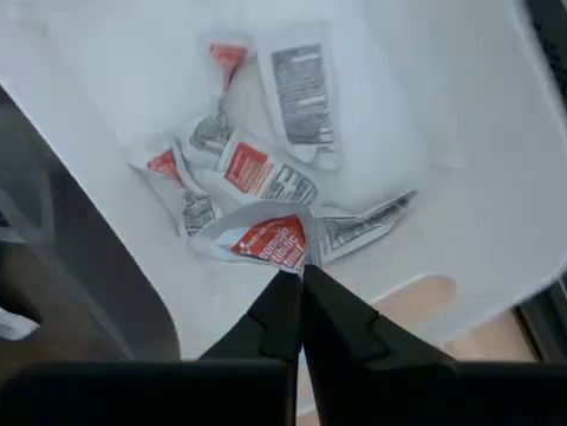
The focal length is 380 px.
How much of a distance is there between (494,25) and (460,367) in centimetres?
10.2

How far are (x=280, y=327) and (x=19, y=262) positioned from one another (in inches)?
6.96

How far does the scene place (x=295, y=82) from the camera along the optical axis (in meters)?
0.171

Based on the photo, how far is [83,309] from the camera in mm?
195

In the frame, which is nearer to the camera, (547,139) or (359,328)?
(359,328)

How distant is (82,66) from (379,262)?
16.5 cm

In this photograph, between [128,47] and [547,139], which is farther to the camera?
[128,47]

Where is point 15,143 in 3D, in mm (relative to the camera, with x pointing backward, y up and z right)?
(-164, 31, -121)

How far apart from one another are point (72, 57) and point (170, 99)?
46mm

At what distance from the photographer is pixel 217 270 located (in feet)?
0.626

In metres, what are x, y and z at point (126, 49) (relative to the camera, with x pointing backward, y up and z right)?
(-0.162, 0.071, -0.068)

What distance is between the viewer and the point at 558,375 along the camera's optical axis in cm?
3.5

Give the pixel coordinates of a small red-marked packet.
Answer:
(267,240)

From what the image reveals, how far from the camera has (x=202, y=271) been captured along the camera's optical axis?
0.620 feet

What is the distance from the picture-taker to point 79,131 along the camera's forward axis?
0.515ft

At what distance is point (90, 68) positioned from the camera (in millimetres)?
163

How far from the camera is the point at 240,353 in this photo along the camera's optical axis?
58 millimetres

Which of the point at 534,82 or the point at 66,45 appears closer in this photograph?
the point at 534,82
